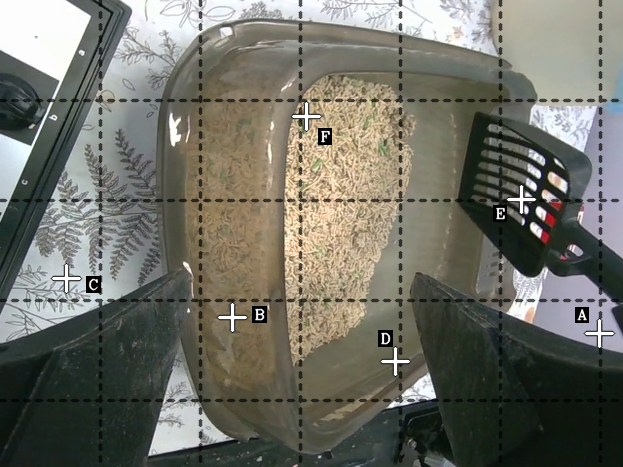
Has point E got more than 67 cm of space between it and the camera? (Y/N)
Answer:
N
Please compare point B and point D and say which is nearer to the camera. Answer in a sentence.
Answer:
In the comparison between point B and point D, the closer to the camera is point B.
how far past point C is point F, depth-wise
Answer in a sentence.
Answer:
In this image, point F is behind point C by roughly 5.5 cm.
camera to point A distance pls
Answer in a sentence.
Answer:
The estimated depth of point A from the camera is 64.7 cm.
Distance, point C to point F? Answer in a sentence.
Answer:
Taking depth into account, point C and point F are 19.1 cm apart.
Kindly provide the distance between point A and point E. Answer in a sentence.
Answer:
The vector from point A to point E has a length of 53.5 cm.
